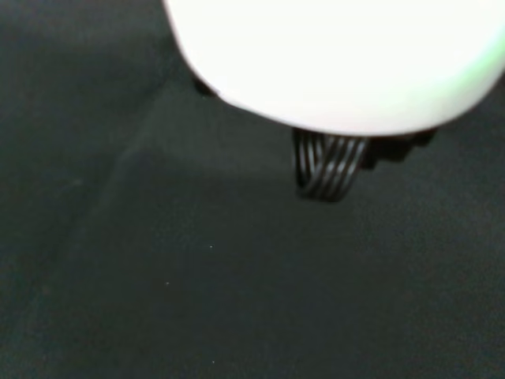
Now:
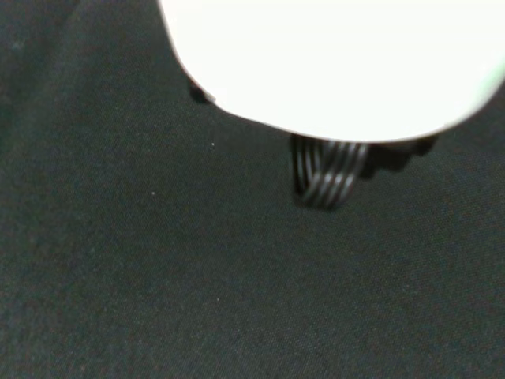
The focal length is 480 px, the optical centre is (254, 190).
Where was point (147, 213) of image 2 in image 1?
[166, 300]
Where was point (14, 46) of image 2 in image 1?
[78, 184]
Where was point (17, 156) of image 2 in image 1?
[74, 261]
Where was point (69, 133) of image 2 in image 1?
[113, 243]
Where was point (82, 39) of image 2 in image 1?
[126, 179]
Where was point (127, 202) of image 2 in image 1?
[152, 292]
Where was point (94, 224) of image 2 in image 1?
[127, 309]
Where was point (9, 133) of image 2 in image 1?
[70, 244]
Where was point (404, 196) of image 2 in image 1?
[352, 284]
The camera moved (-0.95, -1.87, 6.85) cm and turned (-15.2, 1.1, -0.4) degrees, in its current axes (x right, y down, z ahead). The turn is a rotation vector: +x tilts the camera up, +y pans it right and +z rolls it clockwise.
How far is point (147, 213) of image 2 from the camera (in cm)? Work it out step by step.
Same point in image 1: (166, 300)
Lens distortion: small
Corrected for the turn = (166, 300) rotated by (15.2, -1.1, 0.4) degrees = (158, 170)
Parallax in y = 170 - 213 = -43 px
Pixels from centre = 170 - 190 = -20 px
Depth = (focal length * move down - pixels from centre * move ahead) / parallax = (480 * (-1.87) - (-20) * 6.85) / (-43) = (-897.6 - (-137)) / (-43) = -760.6 / (-43) = 17.7 cm
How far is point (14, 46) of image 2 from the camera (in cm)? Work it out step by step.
Same point in image 1: (78, 184)
Lens distortion: small
Corrected for the turn = (78, 184) rotated by (15.2, -1.1, 0.4) degrees = (61, 51)
Parallax in x = 61 - 14 = 47 px
Pixels from centre = 61 - 254 = -193 px
Depth = (focal length * move right - pixels from centre * move ahead) / parallax = (480 * (-0.95) - (-193) * 6.85) / 47 = (-456 - (-1322.05)) / 47 = 866.05 / 47 = 18.4 cm
